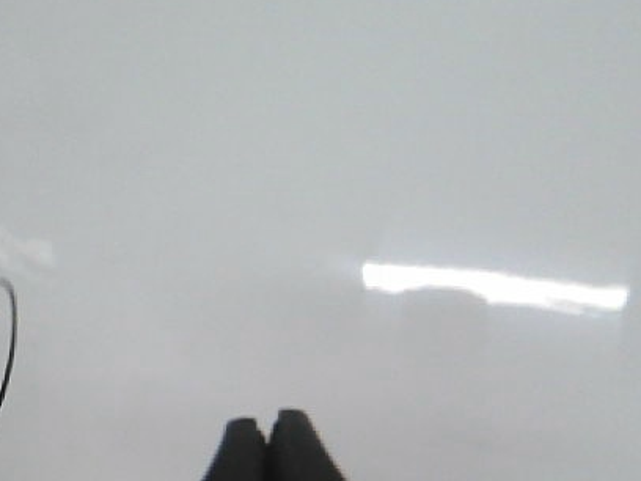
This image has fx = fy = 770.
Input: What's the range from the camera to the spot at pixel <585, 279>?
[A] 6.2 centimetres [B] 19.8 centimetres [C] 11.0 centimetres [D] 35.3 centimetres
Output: D
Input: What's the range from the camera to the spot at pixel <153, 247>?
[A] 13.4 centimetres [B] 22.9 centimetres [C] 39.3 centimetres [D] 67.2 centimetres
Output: C
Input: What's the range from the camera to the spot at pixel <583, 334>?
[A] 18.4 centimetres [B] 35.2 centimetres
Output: B
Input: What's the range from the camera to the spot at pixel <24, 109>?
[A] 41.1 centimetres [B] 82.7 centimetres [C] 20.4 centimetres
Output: A
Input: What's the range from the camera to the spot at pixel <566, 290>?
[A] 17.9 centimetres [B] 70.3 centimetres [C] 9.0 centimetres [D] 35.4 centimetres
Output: D
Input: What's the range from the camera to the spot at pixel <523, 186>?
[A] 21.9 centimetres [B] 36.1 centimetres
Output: B
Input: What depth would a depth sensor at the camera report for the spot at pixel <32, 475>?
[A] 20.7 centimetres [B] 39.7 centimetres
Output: B
